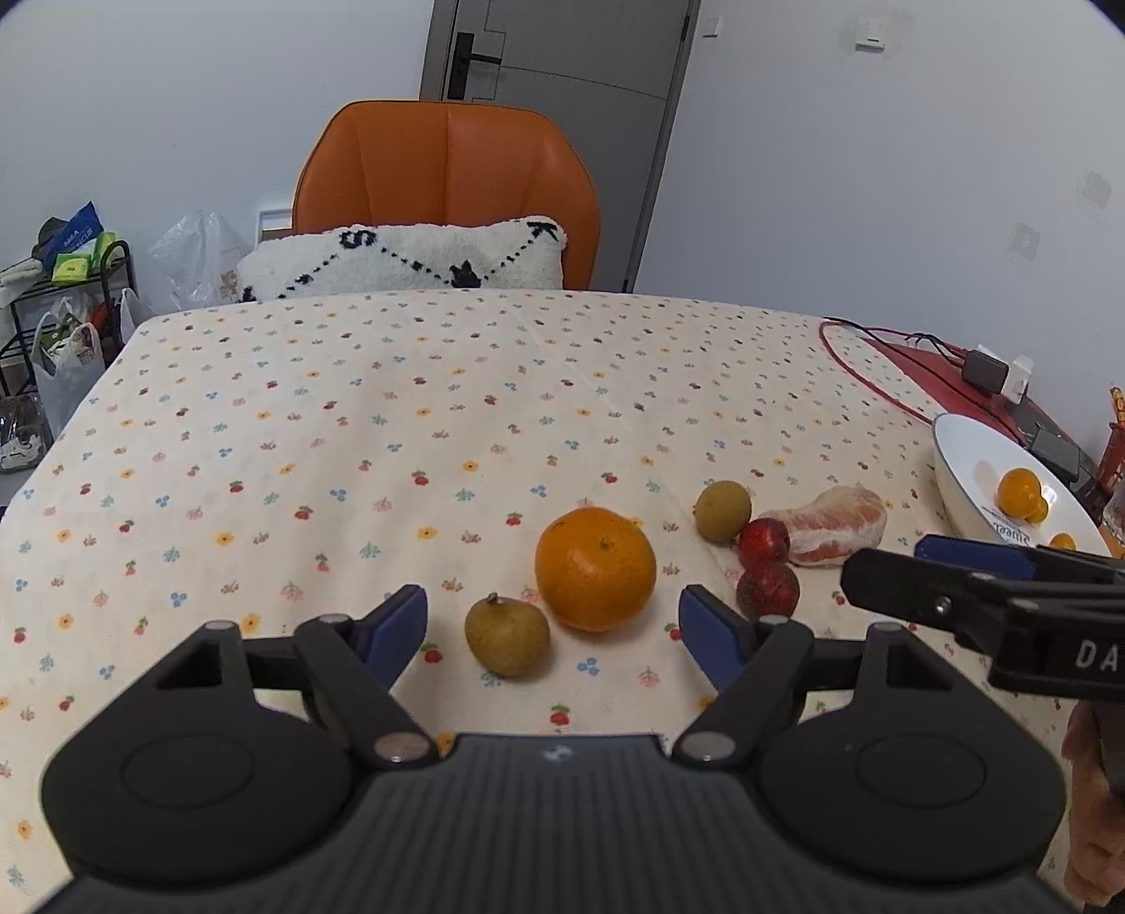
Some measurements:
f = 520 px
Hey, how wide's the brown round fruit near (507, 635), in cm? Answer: 2.7 centimetres.
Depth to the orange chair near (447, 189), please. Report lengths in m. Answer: 0.732 metres.
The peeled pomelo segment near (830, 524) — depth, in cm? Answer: 22.2 centimetres.
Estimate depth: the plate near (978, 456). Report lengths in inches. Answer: 12.5 inches.
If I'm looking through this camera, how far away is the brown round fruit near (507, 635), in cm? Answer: 15.0 centimetres.
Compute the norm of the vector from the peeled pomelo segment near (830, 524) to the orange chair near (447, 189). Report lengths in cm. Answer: 75.7 centimetres.
